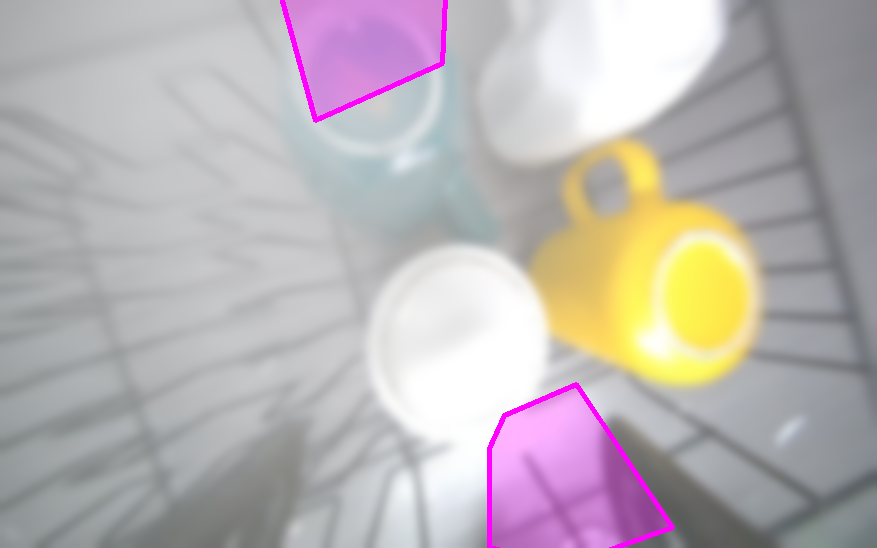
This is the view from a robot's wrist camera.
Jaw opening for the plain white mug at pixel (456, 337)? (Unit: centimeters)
8.3 cm
